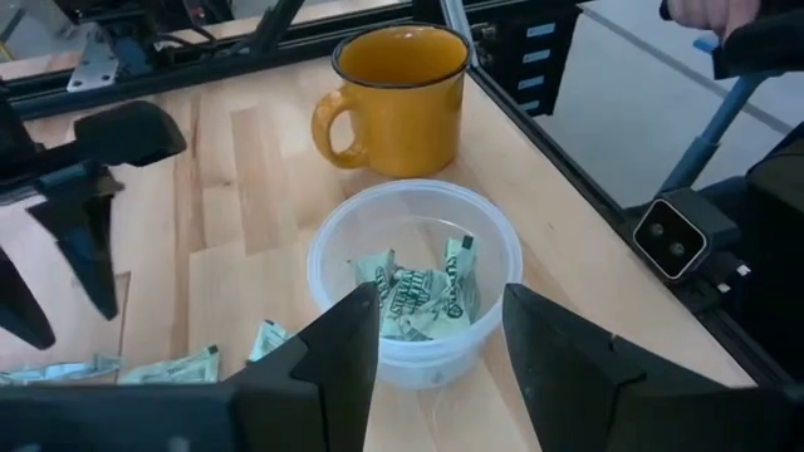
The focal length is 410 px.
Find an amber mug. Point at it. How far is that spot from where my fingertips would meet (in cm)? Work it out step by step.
Where the fingertips would meet: pixel (443, 301), depth ~ 11.0 cm
Amber mug: pixel (400, 63), depth ~ 36.1 cm
Ahead = object depth - fingertip depth = 36.1 - 11.0 = 25.1 cm
Right of the fingertips ~ -1.5 cm
Down from the fingertips ~ -16.7 cm
Straight-line distance = sqrt(ahead**2 + right**2 + down**2) = sqrt(25.1**2 + (-1.5)**2 + (-16.7)**2) = 30.2 cm
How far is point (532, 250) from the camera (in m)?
0.303
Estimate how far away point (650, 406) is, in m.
0.052
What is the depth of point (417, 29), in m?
0.348
